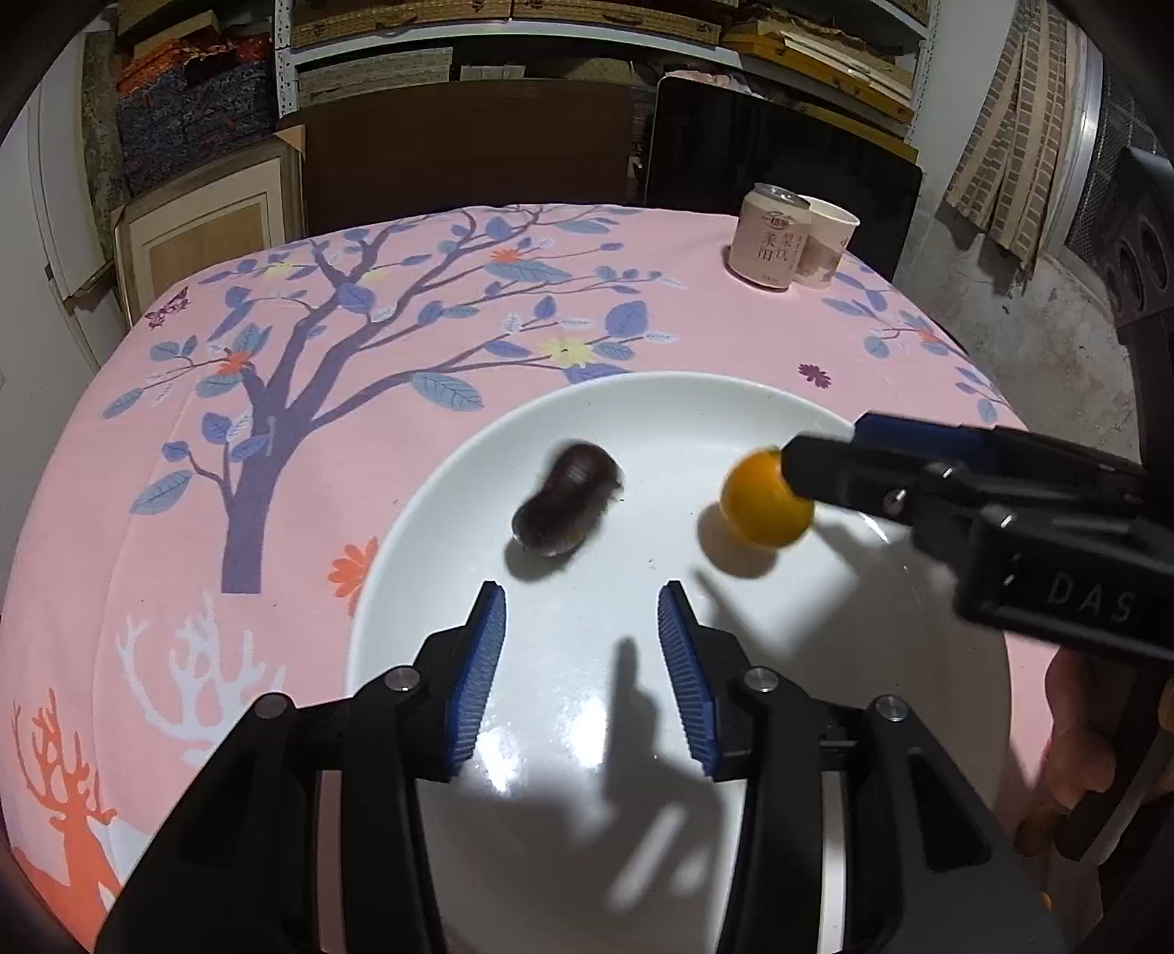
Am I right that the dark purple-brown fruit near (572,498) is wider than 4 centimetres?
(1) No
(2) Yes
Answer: 1
